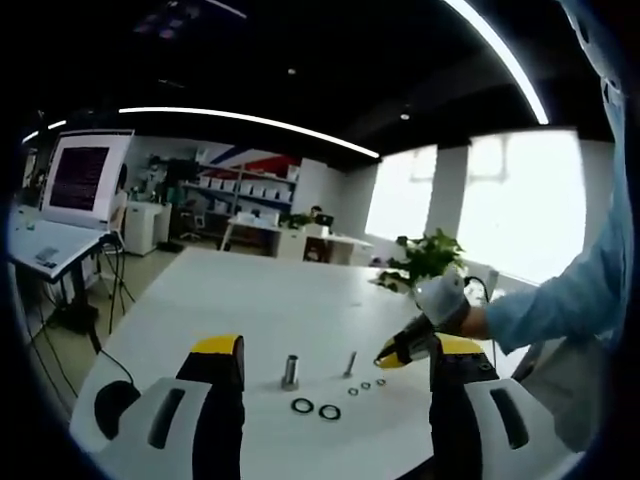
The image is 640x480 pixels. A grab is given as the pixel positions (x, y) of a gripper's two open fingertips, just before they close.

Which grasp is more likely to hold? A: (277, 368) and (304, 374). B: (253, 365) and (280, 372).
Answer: A

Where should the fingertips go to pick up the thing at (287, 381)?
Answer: [[274, 369], [307, 371]]

